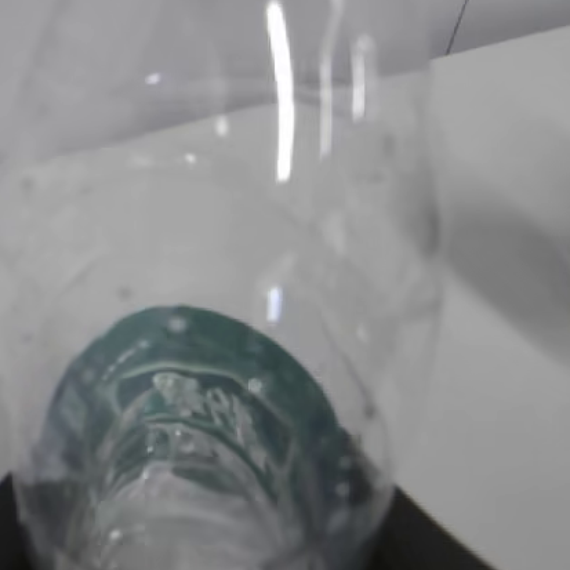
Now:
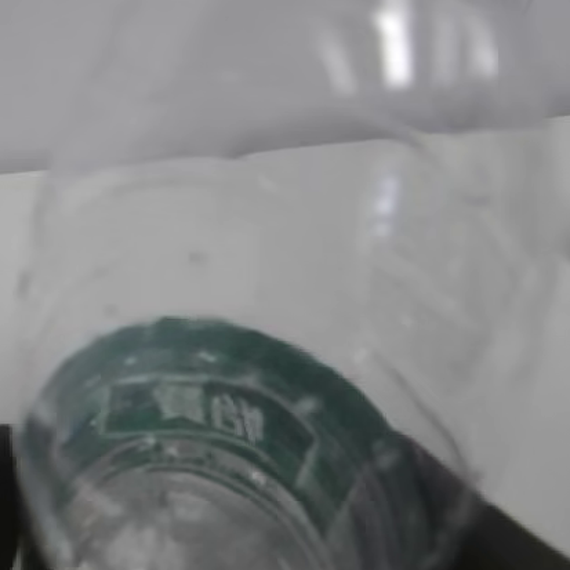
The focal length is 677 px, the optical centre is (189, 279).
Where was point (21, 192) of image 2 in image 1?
[3, 189]
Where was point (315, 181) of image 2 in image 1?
[272, 143]
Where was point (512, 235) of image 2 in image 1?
[450, 187]
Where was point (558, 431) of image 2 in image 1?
[442, 390]
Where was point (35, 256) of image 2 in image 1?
[16, 256]
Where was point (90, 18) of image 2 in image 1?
[46, 25]
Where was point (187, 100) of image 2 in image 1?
[148, 77]
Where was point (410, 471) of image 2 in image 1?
on the gripper
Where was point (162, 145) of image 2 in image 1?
[129, 121]
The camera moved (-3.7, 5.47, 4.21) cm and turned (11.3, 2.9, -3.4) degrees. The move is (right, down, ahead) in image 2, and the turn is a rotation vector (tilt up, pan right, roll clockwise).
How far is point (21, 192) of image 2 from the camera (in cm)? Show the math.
Same point in image 1: (3, 189)
Lens distortion: small
With the camera's turn undone = (3, 189) rotated by (-11.3, -2.9, 3.4) degrees = (-31, 311)
Disparity in y = 311 - 192 = 119 px
Pixels from centre = 311 - 279 = 32 px
Depth = (focal length * move down - pixels from centre * move ahead) / disparity = (677 * 5.47 - 32 * 4.21) / 119 = (3703.19 - 134.72) / 119 = 3568.47 / 119 = 30.0 cm
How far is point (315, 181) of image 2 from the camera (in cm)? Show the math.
Same point in image 1: (272, 143)
Lens distortion: small
With the camera's turn undone = (272, 143) rotated by (-11.3, -2.9, 3.4) degrees = (240, 283)
Disparity in y = 283 - 181 = 102 px
Pixels from centre = 283 - 279 = 4 px
Depth = (focal length * move down - pixels from centre * move ahead) / disparity = (677 * 5.47 - 4 * 4.21) / 102 = (3703.19 - 16.84) / 102 = 3686.35 / 102 = 36.1 cm
